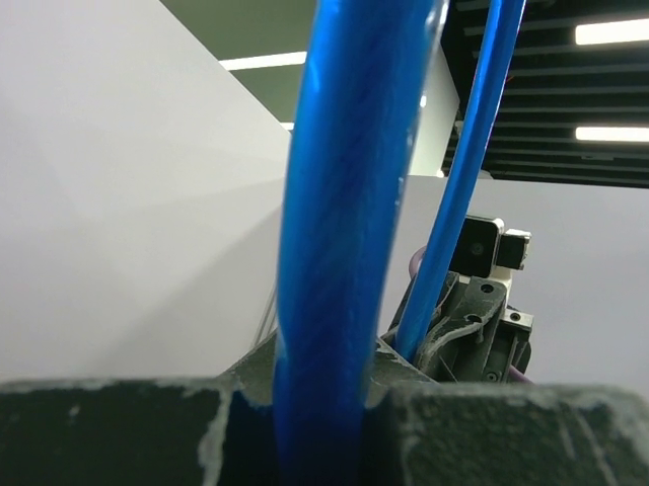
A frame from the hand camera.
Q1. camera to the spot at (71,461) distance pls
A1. Approx. 32 mm.

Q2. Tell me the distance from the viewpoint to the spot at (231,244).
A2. Approx. 1044 mm.

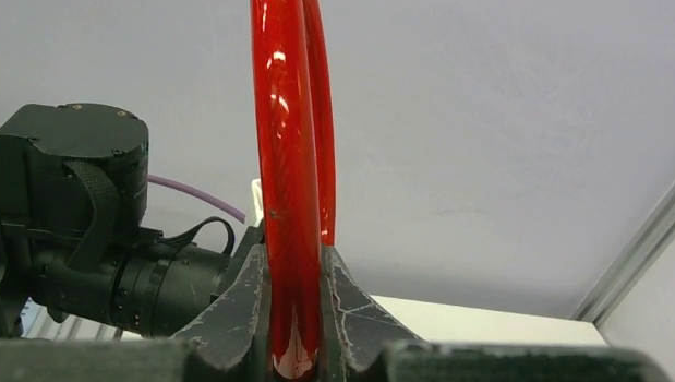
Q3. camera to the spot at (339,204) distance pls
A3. Approx. 643 mm.

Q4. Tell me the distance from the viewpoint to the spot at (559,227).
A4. Approx. 707 mm.

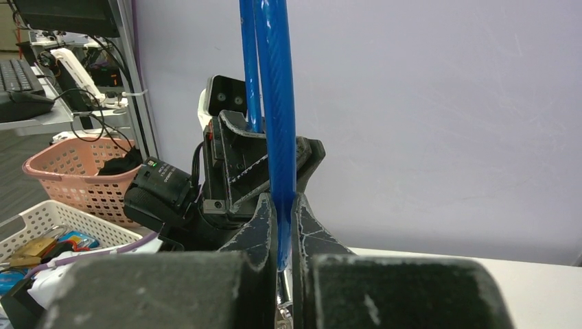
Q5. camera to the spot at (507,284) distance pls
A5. Approx. 620 mm.

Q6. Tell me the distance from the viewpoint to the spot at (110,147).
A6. Approx. 805 mm.

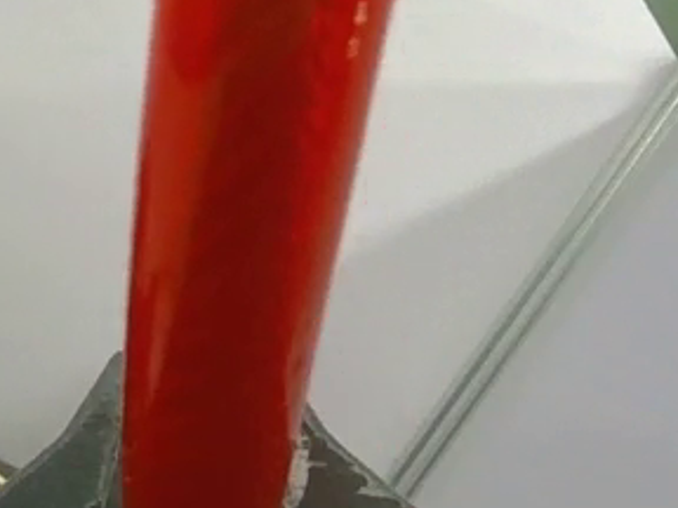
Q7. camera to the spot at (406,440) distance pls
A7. Approx. 1138 mm.

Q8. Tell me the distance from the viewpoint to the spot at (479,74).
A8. Approx. 1011 mm.

